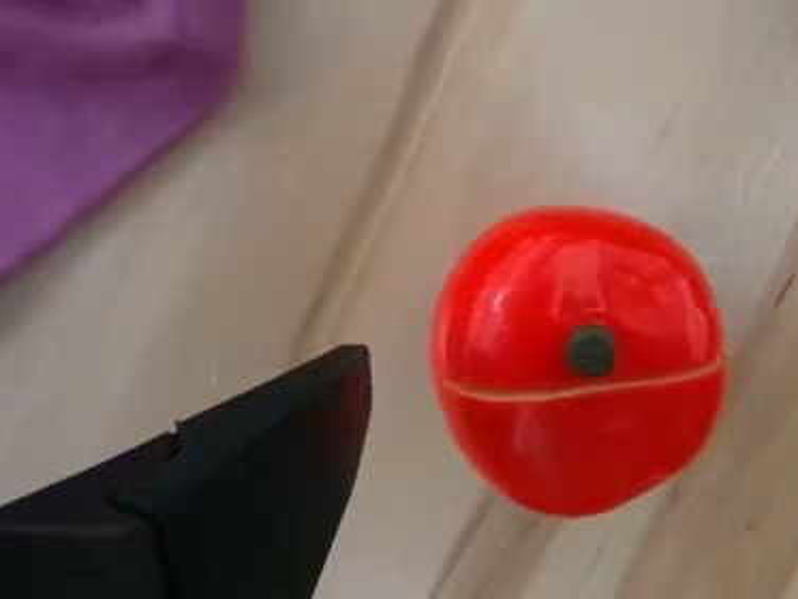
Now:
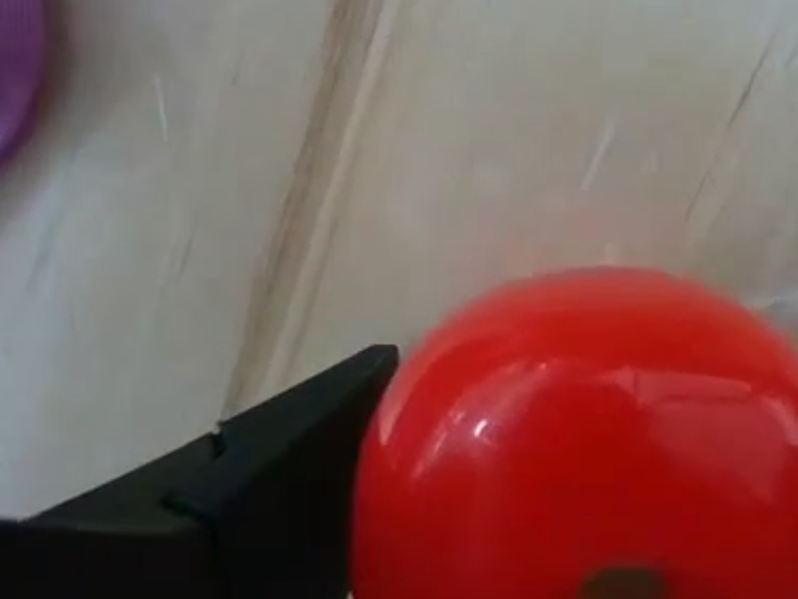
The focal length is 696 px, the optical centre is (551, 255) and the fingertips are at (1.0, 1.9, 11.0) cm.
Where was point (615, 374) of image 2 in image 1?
[589, 241]
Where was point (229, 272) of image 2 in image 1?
[321, 225]
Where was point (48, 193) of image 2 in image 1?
[202, 164]
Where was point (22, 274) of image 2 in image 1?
[178, 216]
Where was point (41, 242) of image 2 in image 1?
[193, 195]
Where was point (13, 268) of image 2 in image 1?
[170, 209]
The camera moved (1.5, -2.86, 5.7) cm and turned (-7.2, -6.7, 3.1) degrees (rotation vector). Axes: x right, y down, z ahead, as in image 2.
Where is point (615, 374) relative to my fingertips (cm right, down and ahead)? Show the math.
Same point in image 1: (589, 241)
Lens distortion: small
Without the rotation = (589, 241) rotated by (7.2, 6.7, -3.1) degrees = (669, 148)
Shift in y = 148 − 374 = -226 px
Pixels from centre = 148 − 255 = -107 px
Depth = (focal length × move down − pixels from centre × move ahead) / shift = (696 × (-2.86) − (-107) × 5.7) / (-226) = (-1990.56 − (-609.9)) / (-226) = -1380.66 / (-226) = 6.1 cm
Right of the camera = (x − centre x) × depth / focal length = (615 − 551) × 6.1 / 696 = 0.6 cm
Down from the camera = (y − centre y) × depth / focal length = (374 − 255) × 6.1 / 696 = 1.0 cm
Offset = (right, down, depth) − fingertips = (0.6, 1.0, 6.1) − (1.0, 1.9, 11.0) = (-0.4, -0.9, -4.9) cm
Between the fingers? no
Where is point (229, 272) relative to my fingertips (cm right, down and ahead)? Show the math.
Same point in image 1: (321, 225)
Lens distortion: small
Without the rotation = (321, 225) rotated by (7.2, 6.7, -3.1) degrees = (403, 149)
Shift in x = 403 − 229 = 174 px
Pixels from centre = 403 − 551 = -148 px
Depth = (focal length × move right − pixels from centre × move ahead) / shift = (696 × 1.5 − (-148) × 5.7) / 174 = (1044 − (-843.6)) / 174 = 1887.6 / 174 = 10.8 cm
Right of the camera = (x − centre x) × depth / focal length = (229 − 551) × 10.8 / 696 = -5.0 cm
Down from the camera = (y − centre y) × depth / focal length = (272 − 255) × 10.8 / 696 = 0.3 cm
Offset = (right, down, depth) − fingertips = (-5.0, 0.3, 10.8) − (1.0, 1.9, 11.0) = (-6.0, -1.6, -0.2) cm
Between the fingers? no
